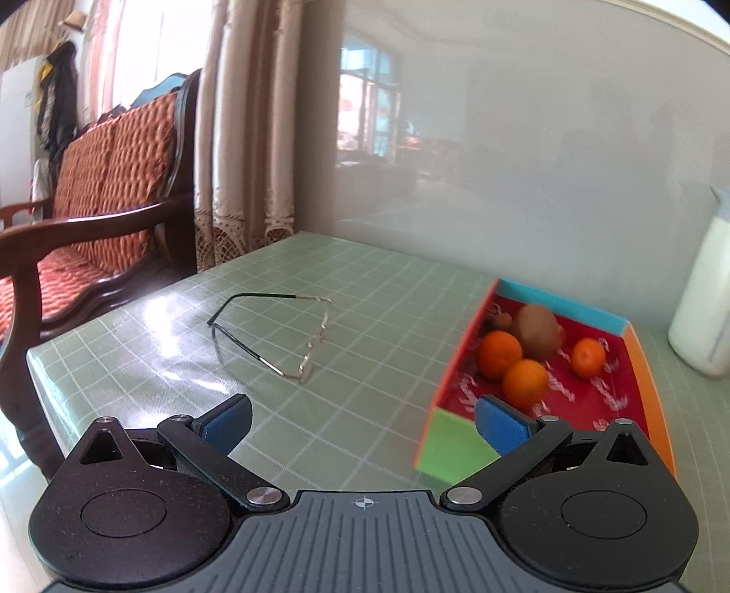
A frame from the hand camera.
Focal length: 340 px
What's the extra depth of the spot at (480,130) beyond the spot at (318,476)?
27.5cm.
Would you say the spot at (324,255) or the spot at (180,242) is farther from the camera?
The spot at (180,242).
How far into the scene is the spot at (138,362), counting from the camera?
25.9cm.
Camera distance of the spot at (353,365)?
29.3cm.
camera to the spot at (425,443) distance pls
18.4cm.
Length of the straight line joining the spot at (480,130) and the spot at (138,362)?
55.8cm.
